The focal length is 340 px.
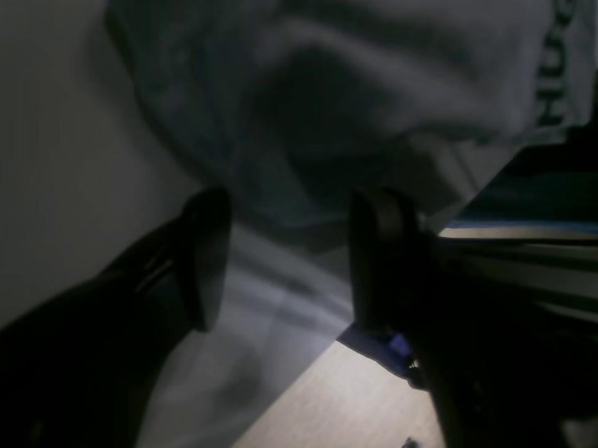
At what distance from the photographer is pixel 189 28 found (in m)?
0.11

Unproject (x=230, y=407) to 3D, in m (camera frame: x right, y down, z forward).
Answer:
(-0.029, 0.078, 0.143)

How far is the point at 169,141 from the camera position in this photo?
0.12 metres

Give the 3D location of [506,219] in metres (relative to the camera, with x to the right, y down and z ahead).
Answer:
(0.540, -0.010, 0.879)

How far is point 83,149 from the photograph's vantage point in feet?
0.35

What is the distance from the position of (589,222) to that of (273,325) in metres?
0.86

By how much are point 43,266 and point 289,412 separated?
3.590 ft

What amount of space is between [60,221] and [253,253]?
0.07 metres

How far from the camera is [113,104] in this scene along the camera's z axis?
0.11 m

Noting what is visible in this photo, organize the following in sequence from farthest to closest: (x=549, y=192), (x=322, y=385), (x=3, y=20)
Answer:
1. (x=322, y=385)
2. (x=549, y=192)
3. (x=3, y=20)

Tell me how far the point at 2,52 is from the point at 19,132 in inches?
0.89

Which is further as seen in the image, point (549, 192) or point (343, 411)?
point (343, 411)

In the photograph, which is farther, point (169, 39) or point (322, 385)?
point (322, 385)

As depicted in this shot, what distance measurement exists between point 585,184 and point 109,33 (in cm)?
92.0

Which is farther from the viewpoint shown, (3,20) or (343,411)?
(343,411)

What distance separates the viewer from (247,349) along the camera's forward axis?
0.473ft

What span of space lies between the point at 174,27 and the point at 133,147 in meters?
0.04

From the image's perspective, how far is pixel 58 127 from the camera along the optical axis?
10.3 centimetres

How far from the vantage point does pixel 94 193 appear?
4.29 inches

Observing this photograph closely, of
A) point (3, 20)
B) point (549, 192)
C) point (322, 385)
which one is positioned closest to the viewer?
point (3, 20)

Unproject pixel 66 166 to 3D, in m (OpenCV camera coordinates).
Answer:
(-0.072, -0.018, 0.104)

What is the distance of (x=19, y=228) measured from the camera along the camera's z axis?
0.323 feet

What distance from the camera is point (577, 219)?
0.75m
